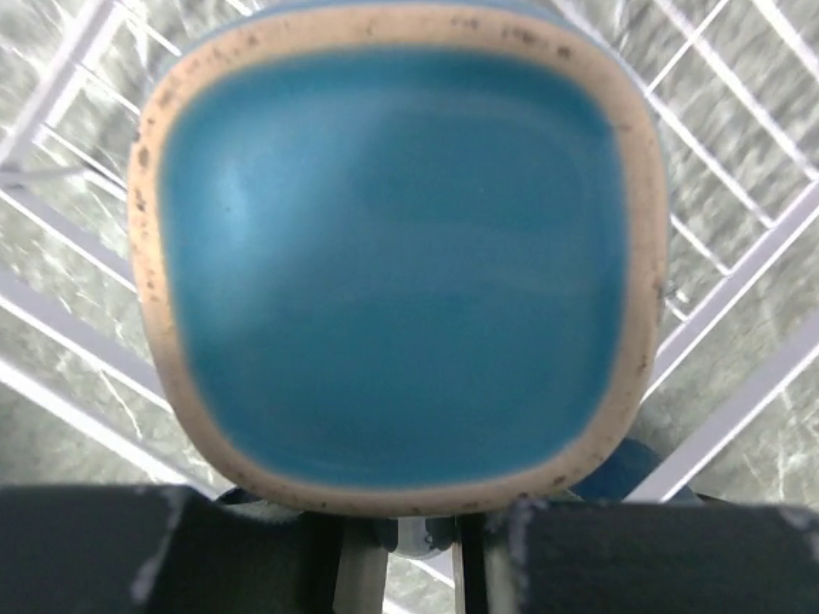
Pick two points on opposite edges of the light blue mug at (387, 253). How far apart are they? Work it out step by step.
Real size ≈ 5.1 cm
Edge pixels: (133, 261), (665, 245)
Apparent size = √((665 − 133)² + (261 − 245)²) = 532 px
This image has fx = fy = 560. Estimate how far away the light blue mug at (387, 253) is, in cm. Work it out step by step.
Distance = focal length × real size / apparent size = 560 × 5.1 / 532 = 5.4 cm
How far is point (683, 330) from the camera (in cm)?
30.2
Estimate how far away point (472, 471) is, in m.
0.06
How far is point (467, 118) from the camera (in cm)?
4.8
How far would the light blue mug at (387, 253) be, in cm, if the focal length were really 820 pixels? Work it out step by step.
Distance = focal length × real size / apparent size = 820 × 5.1 / 532 = 7.9 cm
